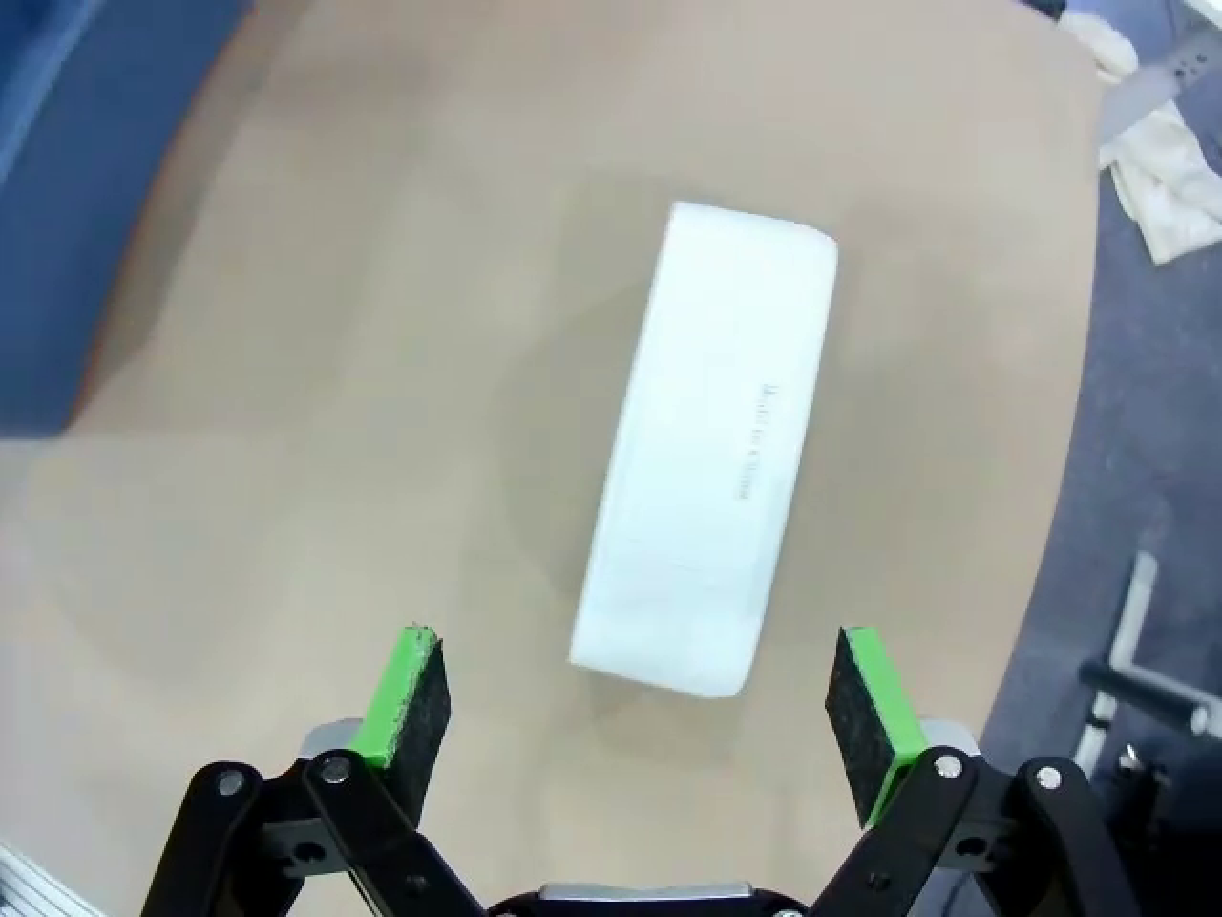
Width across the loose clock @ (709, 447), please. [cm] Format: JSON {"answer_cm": 4.8}
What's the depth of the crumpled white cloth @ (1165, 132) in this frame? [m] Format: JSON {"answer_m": 0.998}
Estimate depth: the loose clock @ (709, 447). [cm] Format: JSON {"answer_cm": 17.6}
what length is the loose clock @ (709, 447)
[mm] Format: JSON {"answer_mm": 132}
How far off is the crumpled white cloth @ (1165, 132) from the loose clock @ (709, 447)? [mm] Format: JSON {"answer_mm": 1581}
